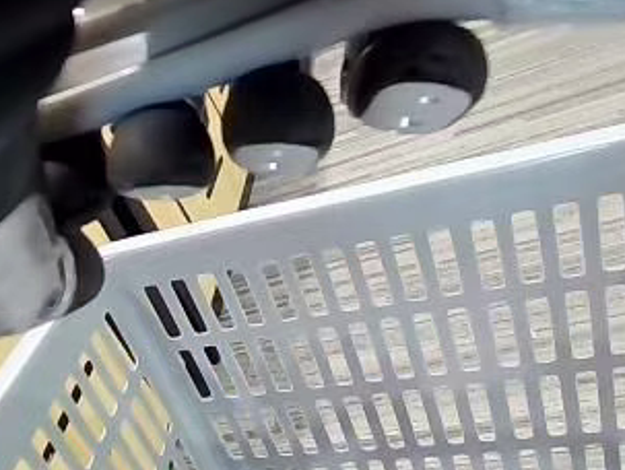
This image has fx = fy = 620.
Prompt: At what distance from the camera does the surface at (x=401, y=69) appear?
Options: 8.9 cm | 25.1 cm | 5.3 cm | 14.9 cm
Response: 8.9 cm

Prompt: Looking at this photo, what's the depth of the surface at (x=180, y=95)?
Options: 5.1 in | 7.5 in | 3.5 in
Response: 3.5 in

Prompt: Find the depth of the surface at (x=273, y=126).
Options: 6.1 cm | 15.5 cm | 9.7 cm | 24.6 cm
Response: 9.7 cm

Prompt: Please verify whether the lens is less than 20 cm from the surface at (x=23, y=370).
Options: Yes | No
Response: No

